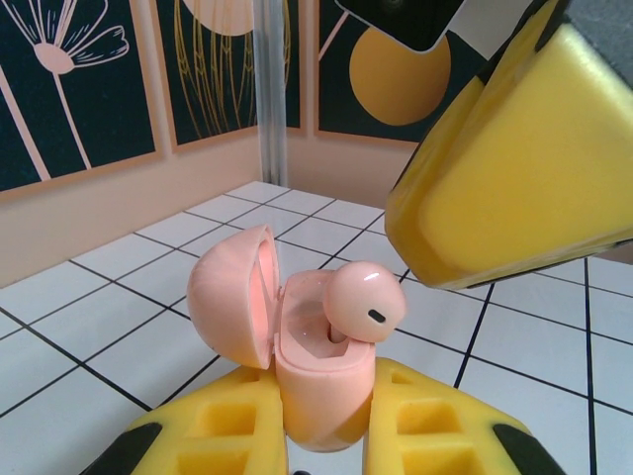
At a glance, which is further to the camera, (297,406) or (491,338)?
(491,338)

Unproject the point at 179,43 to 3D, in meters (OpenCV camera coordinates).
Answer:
(-0.208, -0.302, 0.597)

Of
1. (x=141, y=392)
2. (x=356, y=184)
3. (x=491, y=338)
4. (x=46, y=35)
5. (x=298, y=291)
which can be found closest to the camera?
(x=298, y=291)

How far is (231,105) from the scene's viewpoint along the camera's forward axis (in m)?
0.722

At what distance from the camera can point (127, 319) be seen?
41.5 cm

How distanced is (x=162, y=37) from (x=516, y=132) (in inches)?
24.97

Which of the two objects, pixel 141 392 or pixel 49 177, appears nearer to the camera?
pixel 141 392

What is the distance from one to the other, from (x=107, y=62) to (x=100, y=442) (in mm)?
458

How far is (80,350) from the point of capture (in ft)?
1.219

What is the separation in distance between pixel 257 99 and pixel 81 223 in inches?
16.23

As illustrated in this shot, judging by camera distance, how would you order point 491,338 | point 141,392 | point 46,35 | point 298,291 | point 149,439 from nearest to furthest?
point 149,439
point 298,291
point 141,392
point 491,338
point 46,35

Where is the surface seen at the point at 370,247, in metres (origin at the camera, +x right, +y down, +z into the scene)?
(0.080, 0.012, 0.561)

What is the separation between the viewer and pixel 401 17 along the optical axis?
0.134m

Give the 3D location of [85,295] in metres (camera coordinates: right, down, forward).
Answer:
(-0.267, 0.065, 0.452)

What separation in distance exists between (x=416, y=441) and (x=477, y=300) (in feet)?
1.385

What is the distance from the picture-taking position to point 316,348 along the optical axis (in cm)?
7.8

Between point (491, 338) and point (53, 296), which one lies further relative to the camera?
point (53, 296)

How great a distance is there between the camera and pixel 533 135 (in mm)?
61

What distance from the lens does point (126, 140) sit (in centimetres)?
55.7

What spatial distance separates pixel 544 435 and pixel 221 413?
0.314 meters

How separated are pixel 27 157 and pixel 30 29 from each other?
14.1 cm

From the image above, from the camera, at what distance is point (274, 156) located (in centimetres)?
82.9

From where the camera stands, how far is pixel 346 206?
70.0cm
